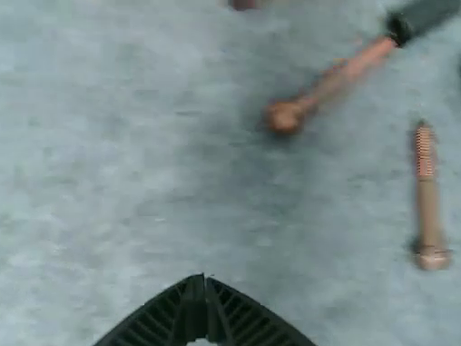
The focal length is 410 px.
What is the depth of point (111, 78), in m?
0.207
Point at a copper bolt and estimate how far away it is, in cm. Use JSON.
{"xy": [432, 254], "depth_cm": 21.5}
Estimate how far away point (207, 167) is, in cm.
21.1
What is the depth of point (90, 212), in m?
0.208
